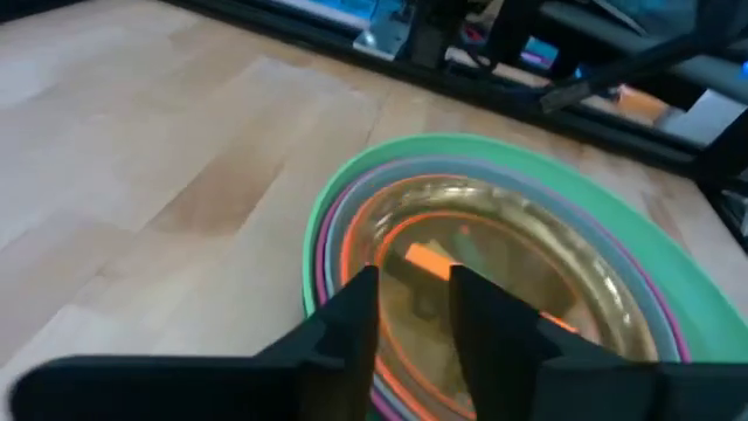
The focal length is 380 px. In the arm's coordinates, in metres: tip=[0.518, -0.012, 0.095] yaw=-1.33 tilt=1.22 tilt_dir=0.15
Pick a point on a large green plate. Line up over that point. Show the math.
Large green plate: at (715, 331)
Where the gripper would land: (345, 416)
Gap right in the picture ≈ 0.211 m
Gap up in the picture ≈ 0.053 m
Picture right, in the arm's axes = (cos(yaw), sin(yaw)) = (cos(-1.33), sin(-1.33)) = (0.238, -0.971)
Picture up, in the arm's axes = (-sin(yaw), cos(yaw)) = (0.971, 0.238)
Move = gap right · picture right + gap up · picture up = 0.211 · (0.238, -0.971) + 0.053 · (0.971, 0.238) = (0.102, -0.192) m
Goal = tip + move = (0.518, -0.012) + (0.102, -0.192) = (0.620, -0.204) m
Distance to move = √(0.102² + (-0.192)²) = 0.217 m
Lined up already (within 0.02 m)? 0.217 ≥ 0.02, so no
